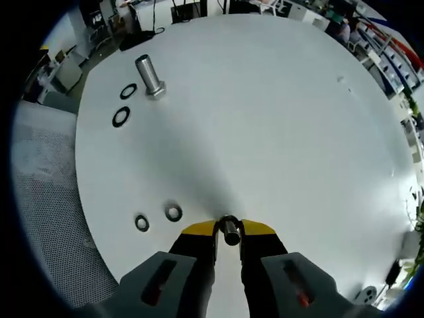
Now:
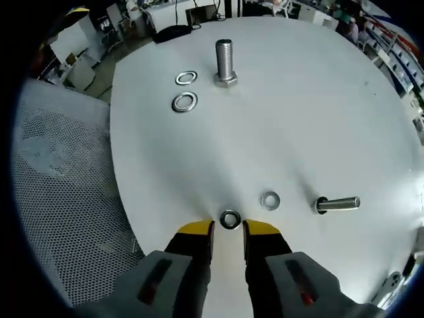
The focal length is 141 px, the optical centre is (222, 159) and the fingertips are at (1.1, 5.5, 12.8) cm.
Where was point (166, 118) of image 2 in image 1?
[108, 132]
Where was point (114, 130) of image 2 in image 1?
[77, 140]
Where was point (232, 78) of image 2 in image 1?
[159, 89]
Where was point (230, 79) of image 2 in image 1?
[157, 90]
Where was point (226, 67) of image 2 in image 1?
[151, 81]
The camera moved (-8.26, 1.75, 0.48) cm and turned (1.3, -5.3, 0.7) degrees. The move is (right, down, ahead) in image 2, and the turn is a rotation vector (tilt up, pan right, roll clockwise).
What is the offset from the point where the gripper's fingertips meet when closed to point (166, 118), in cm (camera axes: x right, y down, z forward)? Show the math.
Match in image 1: (108, 132)
Lens distortion: too large to triangulate
Depth ≈ 16.3 cm
Right of the camera ≈ -7.1 cm
Down from the camera ≈ -5.1 cm
From the fingertips = (right, down, depth) - fingertips = (-7.1, -5.1, 16.3) - (1.1, 5.5, 12.8) = (-8.2, -10.6, 3.5) cm
Between the fingers? no
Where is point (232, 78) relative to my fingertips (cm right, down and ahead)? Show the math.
Match in image 1: (159, 89)
Lens distortion: too large to triangulate
Depth ≈ 16.3 cm
Right of the camera ≈ 1.4 cm
Down from the camera ≈ -10.6 cm
From the fingertips = (right, down, depth) - fingertips = (1.4, -10.6, 16.3) - (1.1, 5.5, 12.8) = (0.3, -16.1, 3.5) cm
Between the fingers? no
